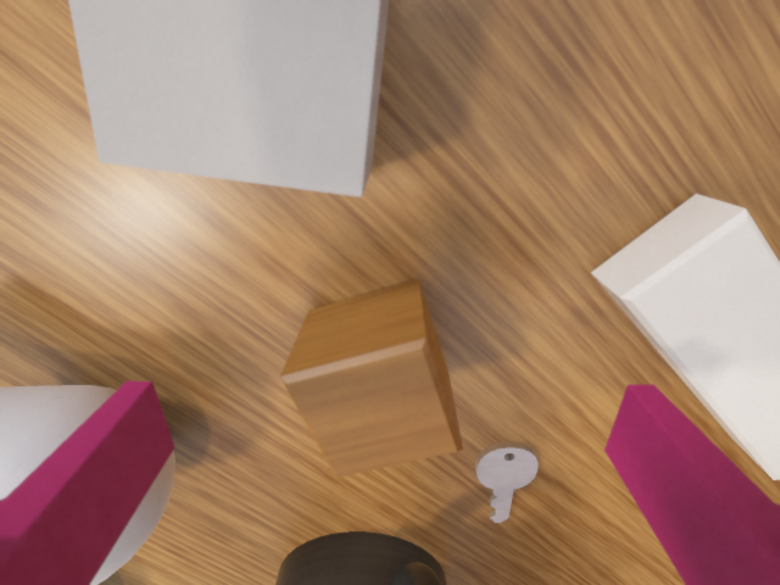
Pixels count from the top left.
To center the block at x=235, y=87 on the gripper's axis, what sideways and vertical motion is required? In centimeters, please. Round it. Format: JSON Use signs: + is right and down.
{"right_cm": -3, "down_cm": -7}
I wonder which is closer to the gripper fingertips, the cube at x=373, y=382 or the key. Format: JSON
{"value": "cube"}
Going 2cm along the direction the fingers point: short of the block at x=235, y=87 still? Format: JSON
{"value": false}
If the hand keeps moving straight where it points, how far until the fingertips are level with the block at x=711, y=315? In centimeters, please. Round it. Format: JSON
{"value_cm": 2}
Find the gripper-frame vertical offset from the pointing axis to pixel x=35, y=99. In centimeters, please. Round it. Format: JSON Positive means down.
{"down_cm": -6}
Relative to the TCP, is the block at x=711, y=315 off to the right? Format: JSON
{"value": true}
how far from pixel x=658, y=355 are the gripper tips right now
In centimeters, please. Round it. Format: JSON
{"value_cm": 10}
